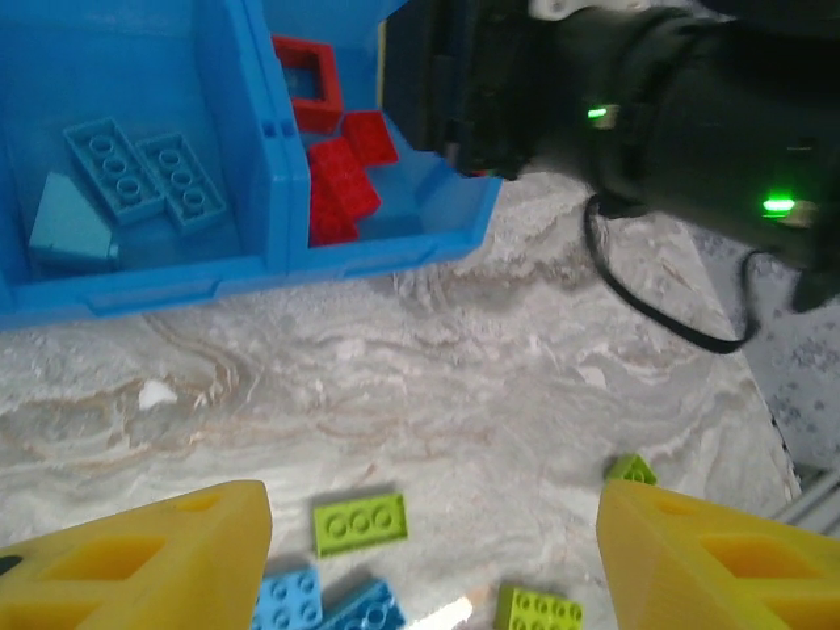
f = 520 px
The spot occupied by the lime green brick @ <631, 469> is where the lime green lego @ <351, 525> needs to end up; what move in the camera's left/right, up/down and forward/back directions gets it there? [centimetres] right by 22.9, then up by 0.5, then forward by 10.7
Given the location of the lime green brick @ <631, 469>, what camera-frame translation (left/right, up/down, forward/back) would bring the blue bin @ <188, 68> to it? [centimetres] right by 36.2, then down by 32.3, then forward by 5.7
